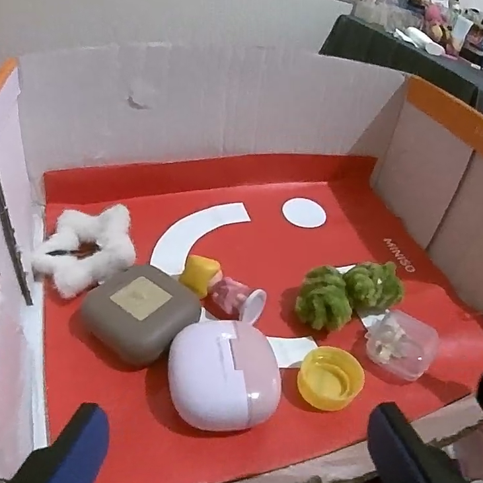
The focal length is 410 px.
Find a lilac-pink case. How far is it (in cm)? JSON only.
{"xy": [223, 378], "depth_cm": 15.4}
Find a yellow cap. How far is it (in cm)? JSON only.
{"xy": [332, 378], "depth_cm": 18.4}
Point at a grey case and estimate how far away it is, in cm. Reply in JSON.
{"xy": [141, 315], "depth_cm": 17.8}
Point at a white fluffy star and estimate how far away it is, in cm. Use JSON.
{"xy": [88, 252], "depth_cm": 21.8}
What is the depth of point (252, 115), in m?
0.26
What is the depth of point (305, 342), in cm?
20.6
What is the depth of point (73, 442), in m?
0.09
